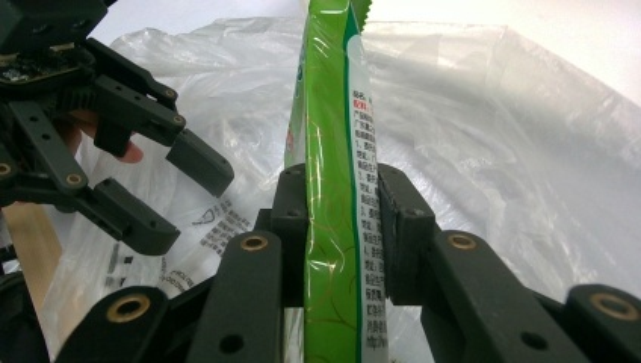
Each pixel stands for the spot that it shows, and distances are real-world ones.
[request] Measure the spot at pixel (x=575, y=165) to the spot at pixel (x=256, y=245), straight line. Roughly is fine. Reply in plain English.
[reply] roughly 190 millimetres
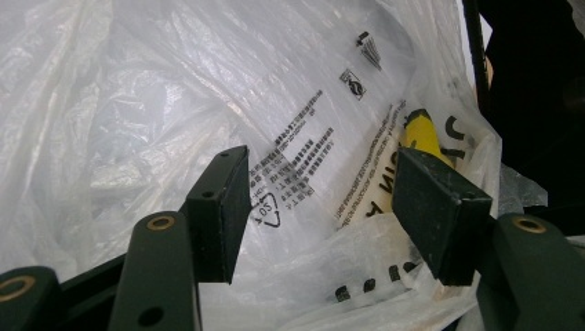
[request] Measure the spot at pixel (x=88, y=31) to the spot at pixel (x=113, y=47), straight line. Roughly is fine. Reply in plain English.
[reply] roughly 11 millimetres
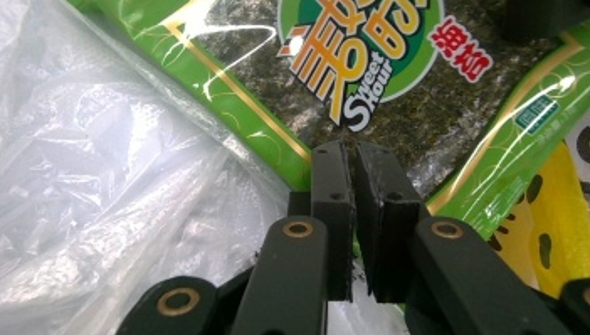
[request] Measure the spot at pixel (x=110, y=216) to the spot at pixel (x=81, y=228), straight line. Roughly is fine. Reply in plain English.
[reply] roughly 7 millimetres
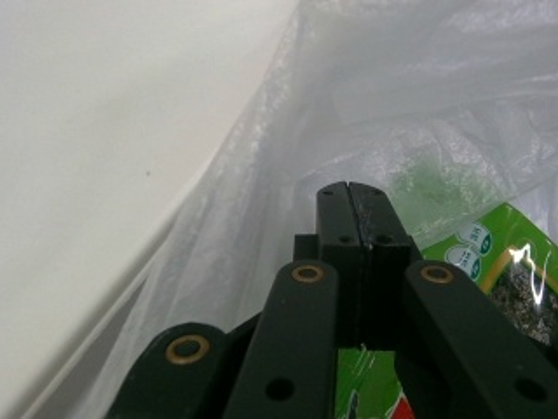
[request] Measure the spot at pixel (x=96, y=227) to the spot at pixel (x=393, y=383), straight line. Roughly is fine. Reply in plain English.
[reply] roughly 88 millimetres
